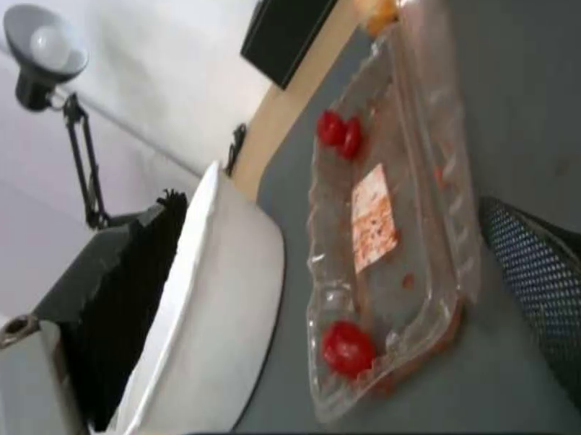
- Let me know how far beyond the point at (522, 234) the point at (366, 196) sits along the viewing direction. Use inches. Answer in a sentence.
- That's about 6.0 inches.
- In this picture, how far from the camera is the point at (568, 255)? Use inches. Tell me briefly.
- About 3.2 inches from the camera.
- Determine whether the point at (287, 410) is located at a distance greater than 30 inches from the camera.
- No.
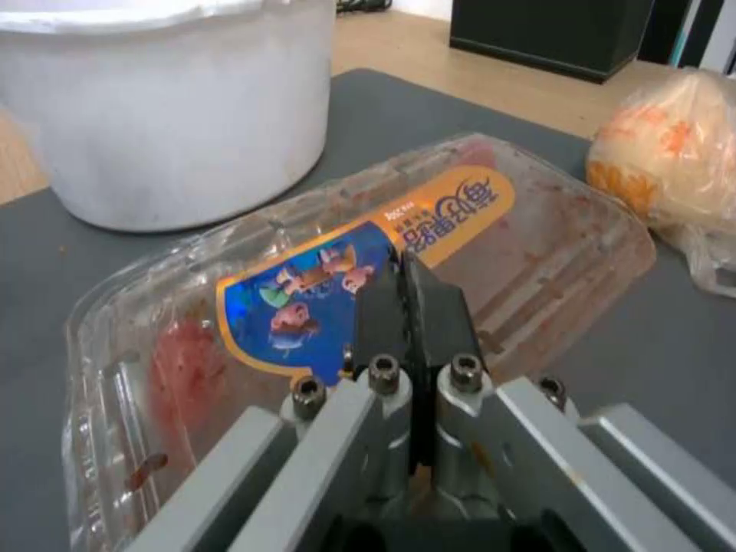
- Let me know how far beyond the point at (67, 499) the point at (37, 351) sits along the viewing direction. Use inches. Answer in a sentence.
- That's about 1.5 inches.
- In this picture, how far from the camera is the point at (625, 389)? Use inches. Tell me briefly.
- About 5.6 inches from the camera.
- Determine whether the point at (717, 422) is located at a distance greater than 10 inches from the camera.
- No.
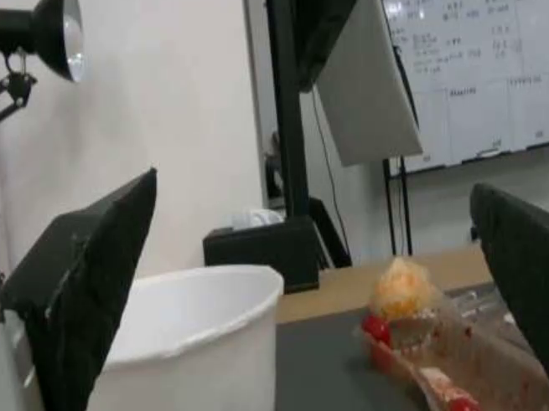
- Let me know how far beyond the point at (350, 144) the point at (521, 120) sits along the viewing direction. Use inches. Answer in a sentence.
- That's about 31.3 inches.
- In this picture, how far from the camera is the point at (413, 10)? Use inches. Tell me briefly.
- About 110.5 inches from the camera.
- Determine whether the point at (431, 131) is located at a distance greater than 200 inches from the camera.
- No.
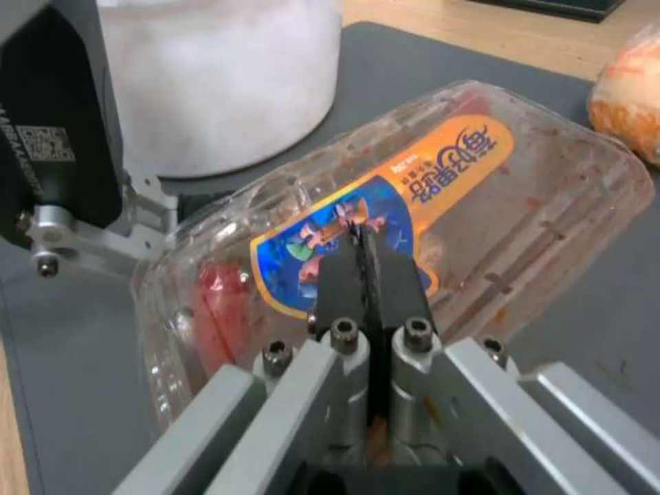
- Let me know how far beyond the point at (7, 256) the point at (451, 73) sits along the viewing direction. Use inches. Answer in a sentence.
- That's about 4.4 inches.
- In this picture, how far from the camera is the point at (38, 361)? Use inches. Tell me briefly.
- About 5.8 inches from the camera.
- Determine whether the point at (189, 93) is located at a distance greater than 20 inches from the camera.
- No.
